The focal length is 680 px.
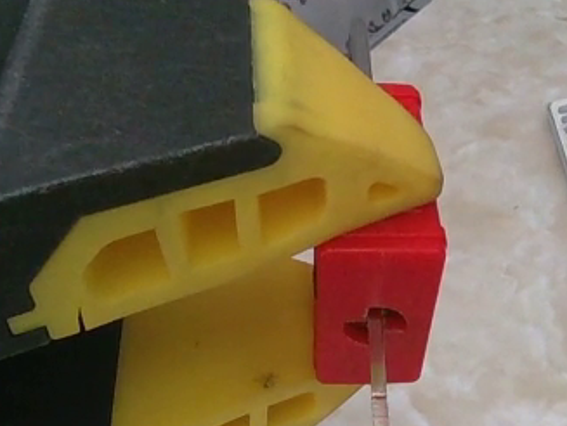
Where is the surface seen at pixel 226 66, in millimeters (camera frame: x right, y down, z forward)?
(-7, -20, 95)

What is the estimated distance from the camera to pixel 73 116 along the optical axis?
0.086 metres

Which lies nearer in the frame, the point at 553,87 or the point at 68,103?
the point at 68,103

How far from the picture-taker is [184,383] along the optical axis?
129 mm

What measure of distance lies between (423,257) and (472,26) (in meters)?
0.561

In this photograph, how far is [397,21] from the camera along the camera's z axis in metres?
0.698

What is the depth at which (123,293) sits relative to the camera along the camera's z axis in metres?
0.094

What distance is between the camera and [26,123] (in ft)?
0.278

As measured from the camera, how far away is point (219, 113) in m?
0.088

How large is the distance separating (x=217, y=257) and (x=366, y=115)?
0.100ft

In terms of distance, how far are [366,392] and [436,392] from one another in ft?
0.135

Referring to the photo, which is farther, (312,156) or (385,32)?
(385,32)

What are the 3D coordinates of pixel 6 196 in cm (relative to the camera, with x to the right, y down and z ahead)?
(-2.9, -0.2, 7.7)

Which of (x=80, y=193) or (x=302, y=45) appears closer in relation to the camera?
(x=80, y=193)

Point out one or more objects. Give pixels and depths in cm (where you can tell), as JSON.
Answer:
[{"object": "red padlock", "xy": [380, 300], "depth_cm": 11.1}, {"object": "key", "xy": [380, 409]}]

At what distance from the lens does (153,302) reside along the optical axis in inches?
3.81

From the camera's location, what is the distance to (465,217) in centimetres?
45.7

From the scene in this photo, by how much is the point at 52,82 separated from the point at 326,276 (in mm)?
48
